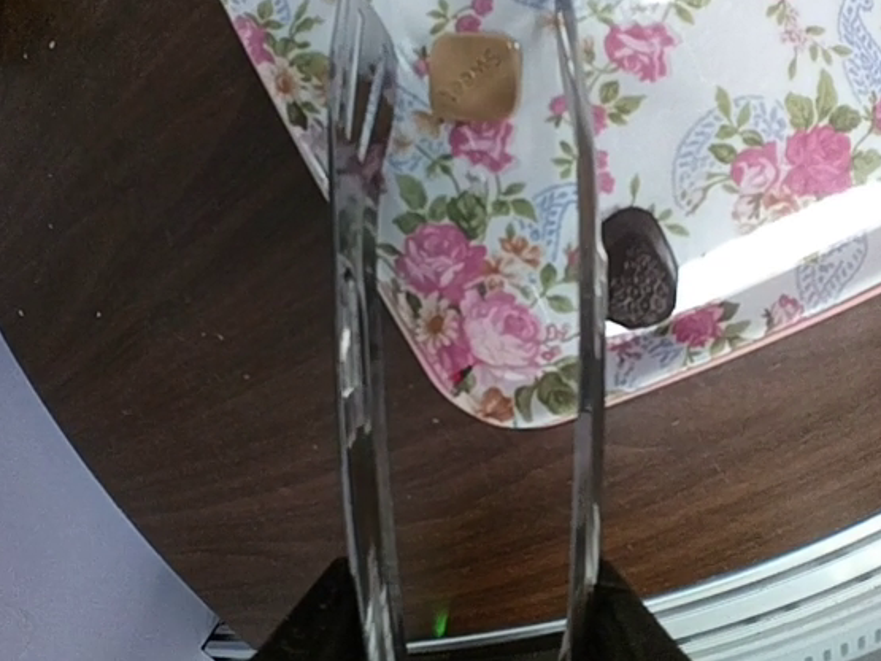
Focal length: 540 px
If this photo were mirrored left to right, would the part of the floral tray at pixel 770,53 end up on the left half?
Answer:
yes
In a selfie-style mirrored version of this photo, is the chocolate at pixel 638,253 on the left side?
Answer:
yes
